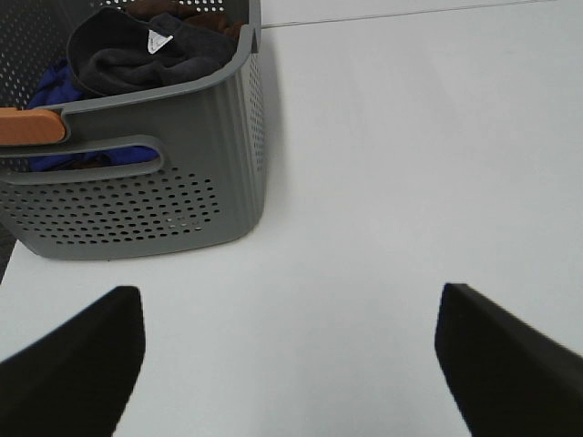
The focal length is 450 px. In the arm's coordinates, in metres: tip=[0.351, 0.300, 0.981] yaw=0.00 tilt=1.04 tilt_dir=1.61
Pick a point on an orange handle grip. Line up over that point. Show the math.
Orange handle grip: at (31, 126)
Where the gripper would land: below the image
Error right in the image ≈ -0.163 m
Error up in the image ≈ 0.159 m
Image right, in the arm's axes = (cos(yaw), sin(yaw)) = (cos(0.00), sin(0.00)) = (1.000, 0.000)
Image up, in the arm's axes = (-sin(yaw), cos(yaw)) = (0.000, 1.000)
Move = error right × image right + error up × image up = -0.163 × (1.000, 0.000) + 0.159 × (0.000, 1.000) = (-0.163, 0.159) m
Target = tip + move = (0.351, 0.300) + (-0.163, 0.159) = (0.188, 0.459) m
Distance to move = √((-0.163)² + 0.159²) = 0.228 m
Lined up before moving (within 0.02 m)? 0.228 ≥ 0.02, so no
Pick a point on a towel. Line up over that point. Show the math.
Towel: at (138, 58)
Where the gripper would land: below the image
Error right in the image ≈ -0.160 m
Error up in the image ≈ 0.344 m
Image right, in the arm's axes = (cos(yaw), sin(yaw)) = (cos(0.00), sin(0.00)) = (1.000, 0.000)
Image up, in the arm's axes = (-sin(yaw), cos(yaw)) = (0.000, 1.000)
Move = error right × image right + error up × image up = -0.160 × (1.000, 0.000) + 0.344 × (0.000, 1.000) = (-0.160, 0.344) m
Target = tip + move = (0.351, 0.300) + (-0.160, 0.344) = (0.191, 0.644) m
Distance to move = √((-0.160)² + 0.344²) = 0.379 m
Lined up before moving (within 0.02 m)? 0.379 ≥ 0.02, so no
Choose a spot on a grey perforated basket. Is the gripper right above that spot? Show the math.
Grey perforated basket: at (181, 195)
Where the gripper would land: below the image
Error right in the image ≈ -0.097 m
Error up in the image ≈ 0.182 m
Image right, in the arm's axes = (cos(yaw), sin(yaw)) = (cos(0.00), sin(0.00)) = (1.000, 0.000)
Image up, in the arm's axes = (-sin(yaw), cos(yaw)) = (0.000, 1.000)
Move = error right × image right + error up × image up = -0.097 × (1.000, 0.000) + 0.182 × (0.000, 1.000) = (-0.097, 0.182) m
Target = tip + move = (0.351, 0.300) + (-0.097, 0.182) = (0.254, 0.482) m
Distance to move = √((-0.097)² + 0.182²) = 0.206 m
Lined up (within 0.02 m)? 0.206 ≥ 0.02, so no
